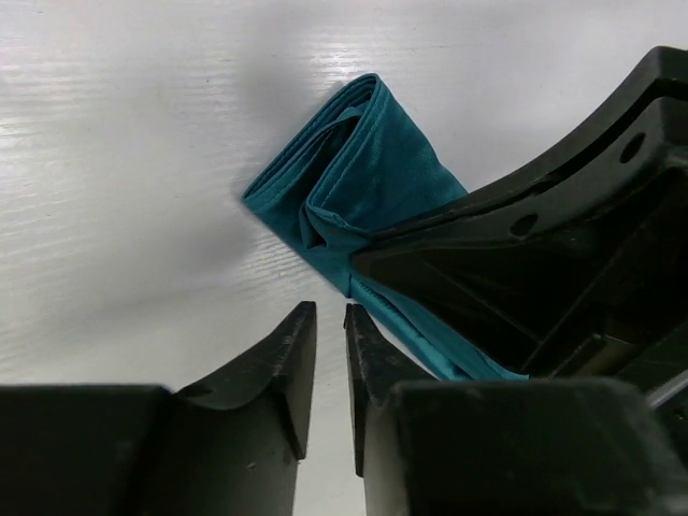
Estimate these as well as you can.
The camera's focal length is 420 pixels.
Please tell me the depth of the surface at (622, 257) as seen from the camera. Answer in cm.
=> Seen from the camera, the surface at (622, 257) lies at a depth of 10.5 centimeters.
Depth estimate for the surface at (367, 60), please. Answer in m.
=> The camera is separated from the surface at (367, 60) by 0.189 meters.
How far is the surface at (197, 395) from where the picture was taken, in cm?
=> The estimated depth of the surface at (197, 395) from the camera is 7.0 centimeters.
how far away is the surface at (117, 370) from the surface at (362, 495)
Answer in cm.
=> The surface at (362, 495) and the surface at (117, 370) are 16.9 centimeters apart.
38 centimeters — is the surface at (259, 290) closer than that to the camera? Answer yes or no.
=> yes
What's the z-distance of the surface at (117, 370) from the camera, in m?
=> The depth of the surface at (117, 370) is 0.172 meters.
